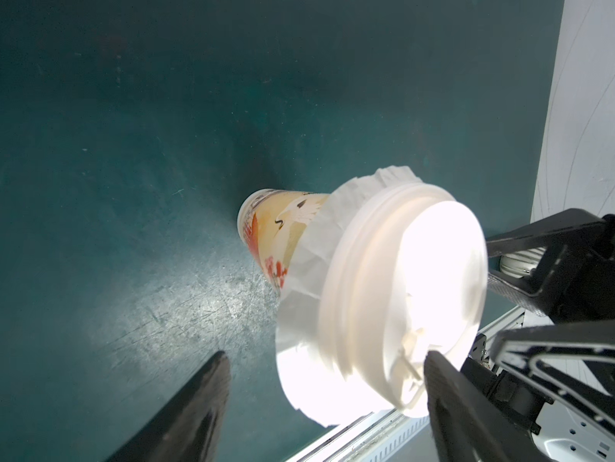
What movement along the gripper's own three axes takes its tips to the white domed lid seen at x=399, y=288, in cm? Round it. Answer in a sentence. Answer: Your fingertips get to the white domed lid seen at x=399, y=288 if you move the hand 3 cm right, 3 cm up and 1 cm forward.
